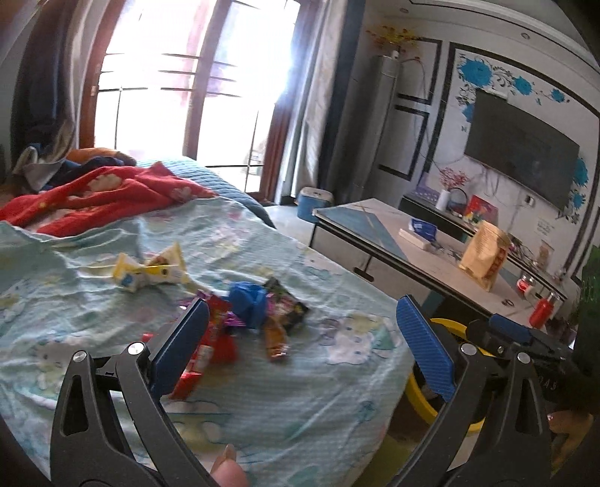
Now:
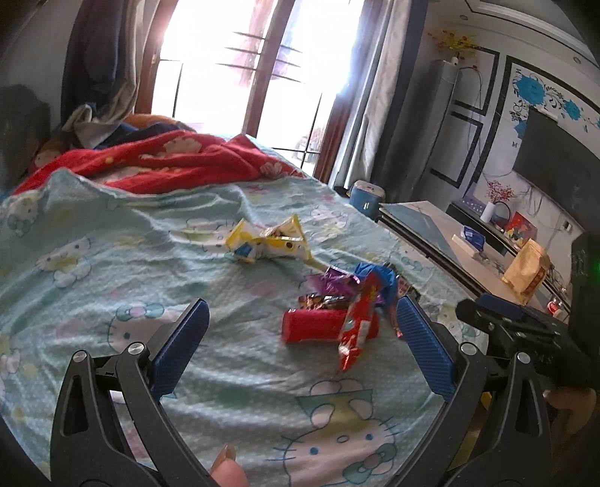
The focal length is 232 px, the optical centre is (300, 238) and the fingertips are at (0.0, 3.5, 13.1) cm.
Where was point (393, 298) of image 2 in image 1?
[262, 317]
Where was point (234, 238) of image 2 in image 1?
[119, 270]
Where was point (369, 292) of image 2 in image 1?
[215, 316]
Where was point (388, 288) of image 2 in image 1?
[251, 308]
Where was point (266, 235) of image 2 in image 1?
[148, 264]
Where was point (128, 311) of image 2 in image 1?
[45, 337]
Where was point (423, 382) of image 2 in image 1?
[297, 410]
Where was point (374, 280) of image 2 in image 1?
[231, 302]
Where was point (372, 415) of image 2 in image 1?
[223, 439]
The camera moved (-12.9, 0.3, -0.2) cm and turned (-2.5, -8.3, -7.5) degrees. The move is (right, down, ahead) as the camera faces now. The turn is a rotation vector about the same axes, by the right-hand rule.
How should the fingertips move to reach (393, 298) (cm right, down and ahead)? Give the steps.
In image 1: (262, 317)
Lens distortion: too large to triangulate
Depth ≈ 25.7 cm
Right of the camera ≈ 11.3 cm
Down from the camera ≈ 7.2 cm
Offset = (right, down, depth) - fingertips = (11.3, 7.2, 25.7) - (0.0, 3.5, 13.1) = (11.3, 3.7, 12.6) cm
Would closing now pinch that exact spot? no
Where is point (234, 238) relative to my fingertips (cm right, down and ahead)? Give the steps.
In image 1: (119, 270)
Lens distortion: too large to triangulate
Depth ≈ 27.4 cm
Right of the camera ≈ -8.0 cm
Down from the camera ≈ 0.0 cm
Offset = (right, down, depth) - fingertips = (-8.0, 0.0, 27.4) - (0.0, 3.5, 13.1) = (-8.0, -3.5, 14.3) cm
Would closing now pinch that exact spot? no
